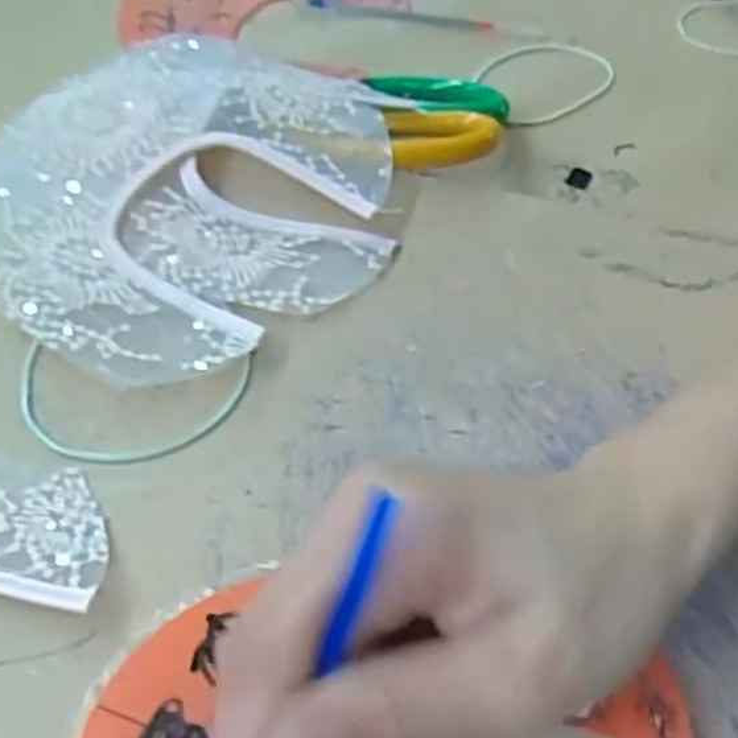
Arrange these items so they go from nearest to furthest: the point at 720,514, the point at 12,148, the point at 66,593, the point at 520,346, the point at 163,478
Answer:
the point at 720,514, the point at 66,593, the point at 163,478, the point at 520,346, the point at 12,148

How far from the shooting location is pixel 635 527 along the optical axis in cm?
21.1

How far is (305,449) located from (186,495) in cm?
3.8

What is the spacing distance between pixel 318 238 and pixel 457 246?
52 mm

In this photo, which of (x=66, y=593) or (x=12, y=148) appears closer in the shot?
(x=66, y=593)

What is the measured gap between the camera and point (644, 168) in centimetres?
41.2

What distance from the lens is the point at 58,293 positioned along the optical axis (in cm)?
30.7

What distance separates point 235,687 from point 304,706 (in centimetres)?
1.5

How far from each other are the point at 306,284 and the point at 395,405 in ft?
0.188

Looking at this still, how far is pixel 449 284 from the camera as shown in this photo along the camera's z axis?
334mm

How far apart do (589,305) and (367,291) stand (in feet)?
0.261

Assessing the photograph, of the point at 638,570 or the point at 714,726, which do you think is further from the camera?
the point at 714,726

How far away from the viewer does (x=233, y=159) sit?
1.150ft

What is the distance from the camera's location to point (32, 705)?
0.236 m

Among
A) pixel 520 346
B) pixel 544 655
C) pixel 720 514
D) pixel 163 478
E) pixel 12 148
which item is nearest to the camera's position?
pixel 544 655

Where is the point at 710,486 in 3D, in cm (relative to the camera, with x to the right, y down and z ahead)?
(8.4, 2.9, 22.2)

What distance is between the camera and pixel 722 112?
441 millimetres

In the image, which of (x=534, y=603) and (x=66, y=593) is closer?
(x=534, y=603)

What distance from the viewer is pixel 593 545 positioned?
8.00 inches

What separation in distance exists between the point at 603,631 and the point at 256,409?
135 millimetres

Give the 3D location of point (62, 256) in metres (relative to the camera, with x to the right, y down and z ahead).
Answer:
(-0.104, -0.038, 0.318)

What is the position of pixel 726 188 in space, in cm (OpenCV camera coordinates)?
(15.8, -8.0, 40.4)

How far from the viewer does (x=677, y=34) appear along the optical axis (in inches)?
18.93
